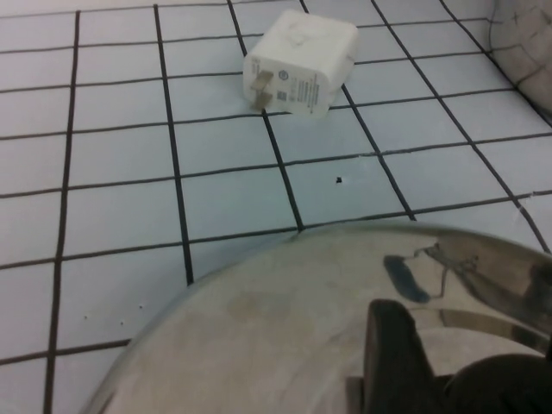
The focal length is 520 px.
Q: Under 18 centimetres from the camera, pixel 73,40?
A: No.
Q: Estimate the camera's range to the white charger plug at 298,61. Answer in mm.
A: 275 millimetres.
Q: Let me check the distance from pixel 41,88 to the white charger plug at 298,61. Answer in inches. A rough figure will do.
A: 6 inches.
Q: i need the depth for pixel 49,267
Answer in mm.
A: 202 millimetres.
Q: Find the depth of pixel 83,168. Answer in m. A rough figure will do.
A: 0.24 metres.
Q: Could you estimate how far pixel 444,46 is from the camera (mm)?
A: 350 millimetres.
